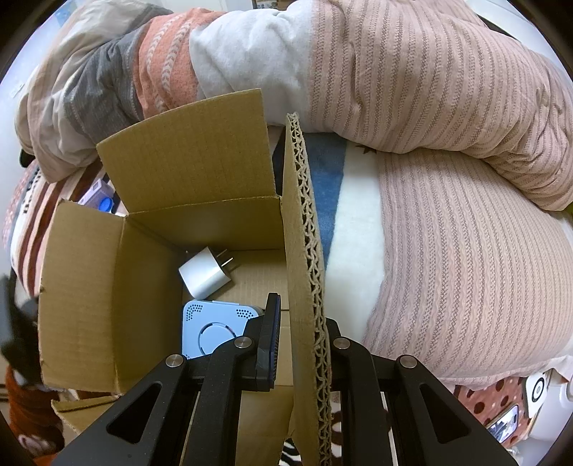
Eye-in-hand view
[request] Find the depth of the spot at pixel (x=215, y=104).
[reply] approximately 0.097 metres
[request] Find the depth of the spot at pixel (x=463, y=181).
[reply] approximately 0.186 metres
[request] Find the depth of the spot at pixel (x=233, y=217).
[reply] approximately 0.170 metres
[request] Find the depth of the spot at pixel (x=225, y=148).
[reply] approximately 0.118 metres
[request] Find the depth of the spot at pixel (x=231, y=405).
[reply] approximately 0.053 metres
